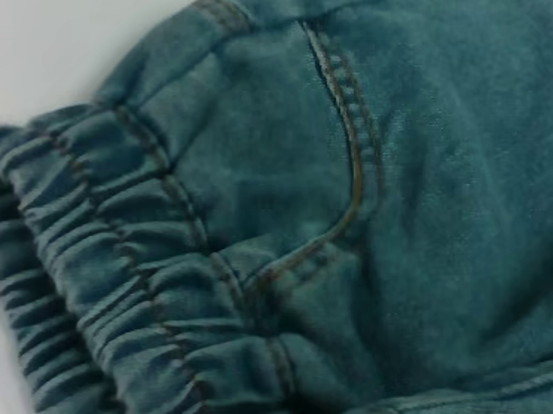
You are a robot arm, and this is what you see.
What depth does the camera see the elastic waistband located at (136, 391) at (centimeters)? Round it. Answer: 21 cm or so.
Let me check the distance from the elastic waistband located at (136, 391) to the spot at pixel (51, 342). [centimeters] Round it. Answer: ~3 cm
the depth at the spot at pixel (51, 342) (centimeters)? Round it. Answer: I'd estimate 22 cm.
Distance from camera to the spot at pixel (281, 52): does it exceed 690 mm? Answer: No.
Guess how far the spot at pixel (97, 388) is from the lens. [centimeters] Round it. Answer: Its depth is about 22 cm.
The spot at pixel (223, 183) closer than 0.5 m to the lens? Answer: Yes.
